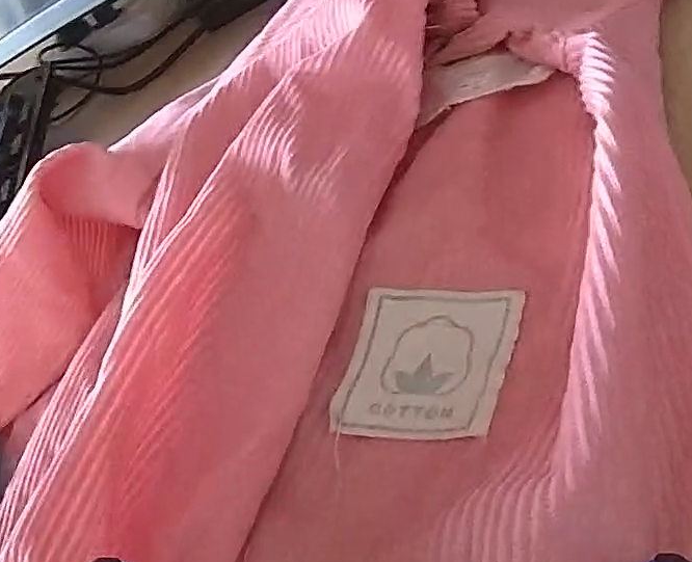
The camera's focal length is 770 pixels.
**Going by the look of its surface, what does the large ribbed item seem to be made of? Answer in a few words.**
Corduroy-like fabric

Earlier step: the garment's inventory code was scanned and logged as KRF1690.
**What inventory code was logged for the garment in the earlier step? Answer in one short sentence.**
The logged inventory code was KRF1690.

**If you measured from the camera, would the surface at (680, 354) or the surface at (543, 97) be closer?**
The surface at (680, 354).

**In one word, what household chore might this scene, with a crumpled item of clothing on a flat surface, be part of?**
Folding

**How much farther away does the pink ribbed garment at (375, 260) sit than the surface at (435, 433)?**
~54 mm.

**Depth comparison between the surface at (635, 432) and the surface at (646, 86): which is farther?**
The surface at (646, 86).

**Tell me how far into the scene the surface at (567, 21) sits, measured from the camera.**
~266 mm.

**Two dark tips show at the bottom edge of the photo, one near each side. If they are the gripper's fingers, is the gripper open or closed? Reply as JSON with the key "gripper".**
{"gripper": "open"}

